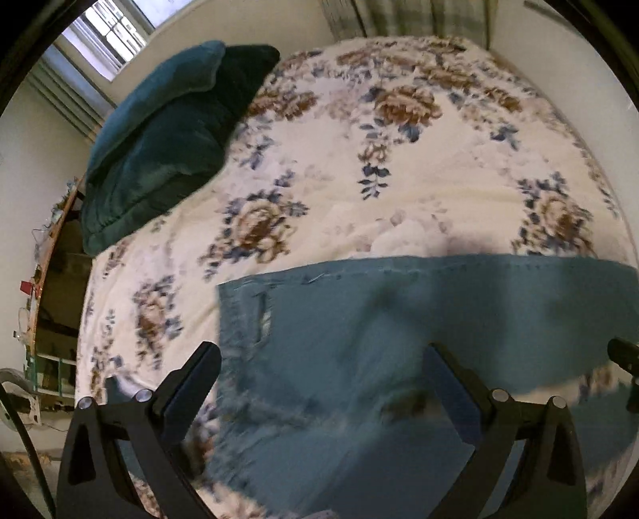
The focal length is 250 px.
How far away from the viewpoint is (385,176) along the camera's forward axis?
379mm

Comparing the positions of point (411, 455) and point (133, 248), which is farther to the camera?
point (133, 248)

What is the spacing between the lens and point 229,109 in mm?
543

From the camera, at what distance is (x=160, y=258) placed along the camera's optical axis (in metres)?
0.50

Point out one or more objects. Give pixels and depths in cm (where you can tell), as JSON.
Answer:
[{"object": "cluttered wooden desk", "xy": [44, 259]}, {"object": "floral bedspread", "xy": [359, 168], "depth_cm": 40.0}]

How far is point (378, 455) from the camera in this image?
0.24m

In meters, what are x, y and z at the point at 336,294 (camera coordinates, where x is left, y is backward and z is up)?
(-0.024, -0.336, -0.031)

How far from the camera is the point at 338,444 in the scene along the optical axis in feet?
0.84

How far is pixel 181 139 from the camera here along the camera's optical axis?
454 mm

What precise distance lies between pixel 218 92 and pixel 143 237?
1.492ft

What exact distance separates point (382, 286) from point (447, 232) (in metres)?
0.13

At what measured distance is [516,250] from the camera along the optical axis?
278 millimetres

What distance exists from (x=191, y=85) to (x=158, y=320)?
1.977 ft

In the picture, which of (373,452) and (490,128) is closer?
(373,452)

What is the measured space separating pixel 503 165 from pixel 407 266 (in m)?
0.27

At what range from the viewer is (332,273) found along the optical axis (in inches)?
13.79

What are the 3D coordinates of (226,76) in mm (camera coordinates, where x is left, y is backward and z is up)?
(276, -518, 582)

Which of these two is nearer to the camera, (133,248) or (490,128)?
(490,128)
